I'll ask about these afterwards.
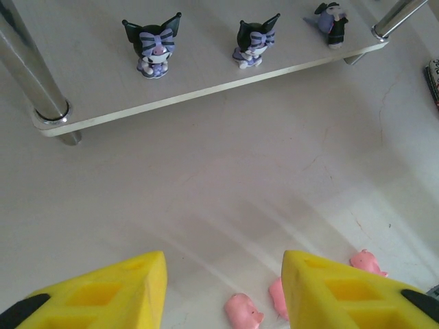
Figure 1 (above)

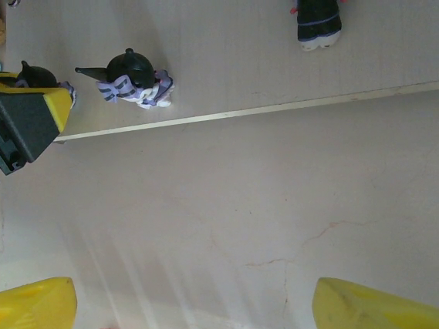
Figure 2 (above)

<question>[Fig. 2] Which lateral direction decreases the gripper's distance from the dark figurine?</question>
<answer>Left.</answer>
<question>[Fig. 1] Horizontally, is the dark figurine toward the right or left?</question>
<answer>Left.</answer>
